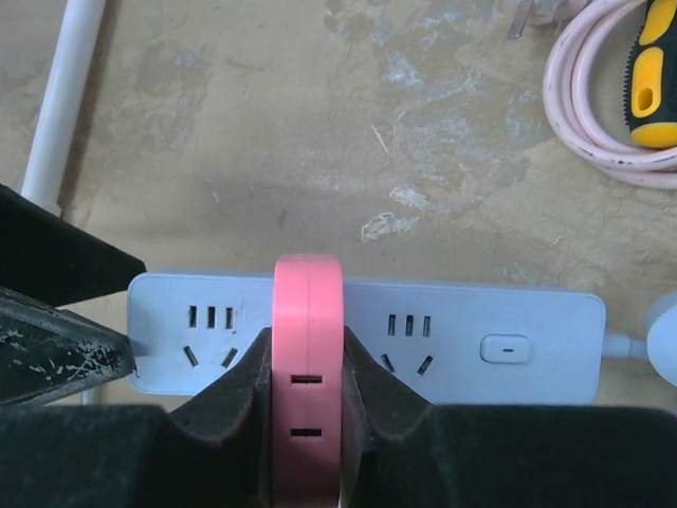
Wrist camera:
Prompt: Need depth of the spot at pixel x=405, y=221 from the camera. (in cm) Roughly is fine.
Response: 25 centimeters

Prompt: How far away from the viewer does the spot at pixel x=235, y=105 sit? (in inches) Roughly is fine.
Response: 12 inches

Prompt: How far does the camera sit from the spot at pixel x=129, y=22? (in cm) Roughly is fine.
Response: 35 centimeters

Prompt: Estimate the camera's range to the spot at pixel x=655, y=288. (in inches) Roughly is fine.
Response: 8 inches

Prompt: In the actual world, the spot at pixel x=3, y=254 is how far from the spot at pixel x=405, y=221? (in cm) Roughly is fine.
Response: 20 centimeters

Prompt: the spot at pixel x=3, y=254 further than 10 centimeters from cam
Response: yep

